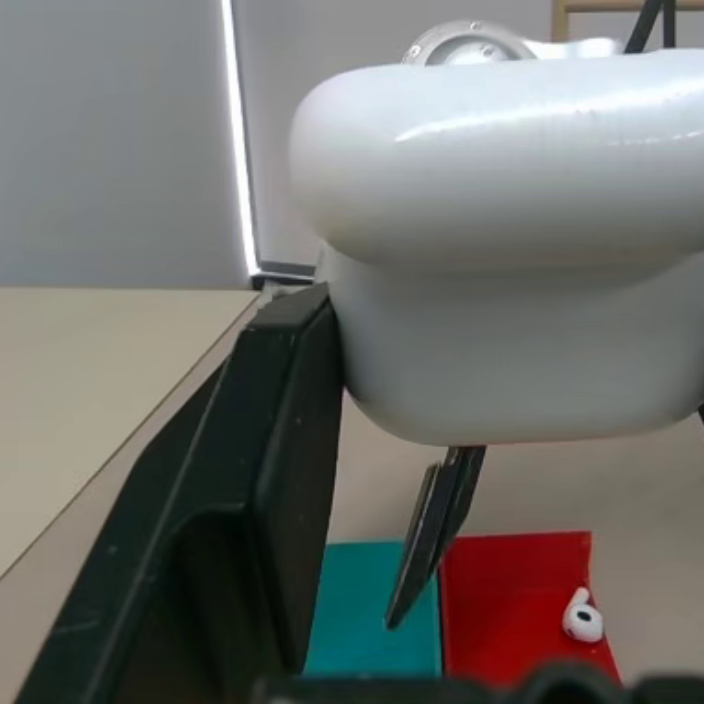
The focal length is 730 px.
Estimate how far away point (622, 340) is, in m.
0.087
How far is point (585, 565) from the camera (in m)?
0.331
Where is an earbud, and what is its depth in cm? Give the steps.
Position in the image: (579, 618)
Endpoints: (582, 587), (582, 640)
Span in pixels = 640 - 587 = 53 px
True span ≈ 2.2 cm
Depth = focal length * true span / span in pixels = 730 * 2.2 / 53 = 30.3 cm
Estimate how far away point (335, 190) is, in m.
0.073
